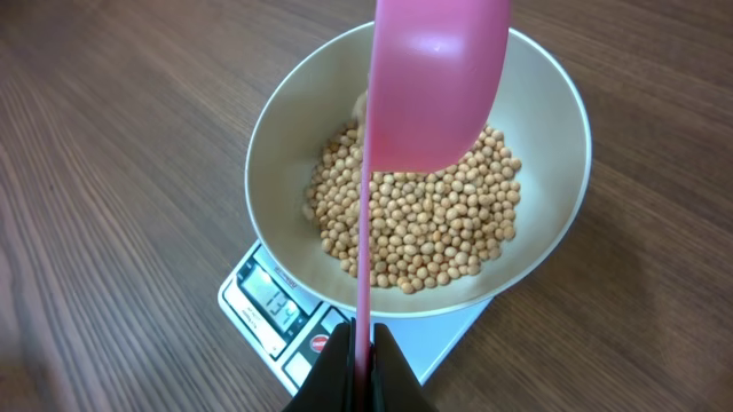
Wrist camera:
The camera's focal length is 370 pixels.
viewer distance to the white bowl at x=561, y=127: 18 cm
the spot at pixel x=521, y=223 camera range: 20 cm
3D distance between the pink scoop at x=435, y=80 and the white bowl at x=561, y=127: 11 cm
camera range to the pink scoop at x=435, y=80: 10 cm
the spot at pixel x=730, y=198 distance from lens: 23 cm
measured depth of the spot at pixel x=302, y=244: 21 cm
